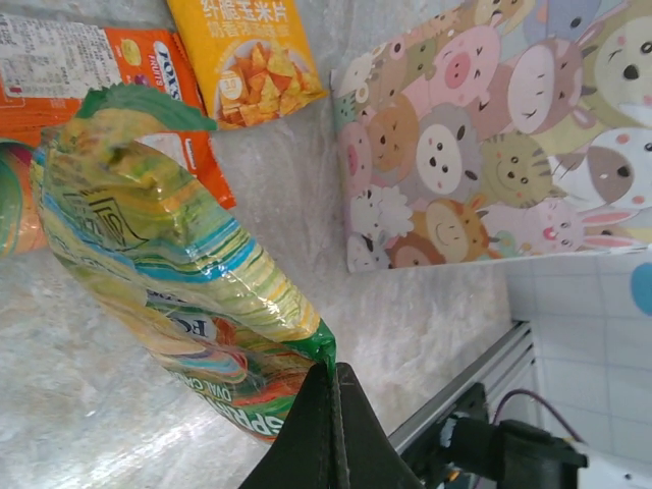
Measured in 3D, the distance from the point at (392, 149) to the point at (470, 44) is 0.093m.
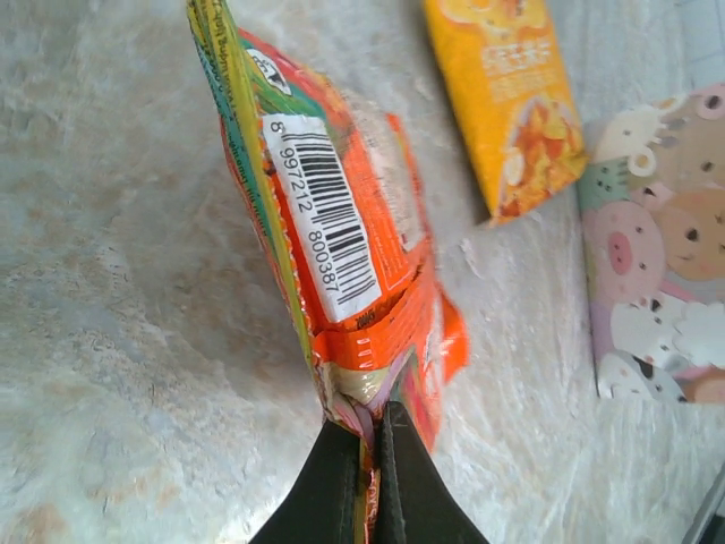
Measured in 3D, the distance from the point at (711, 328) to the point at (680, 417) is 0.237m.
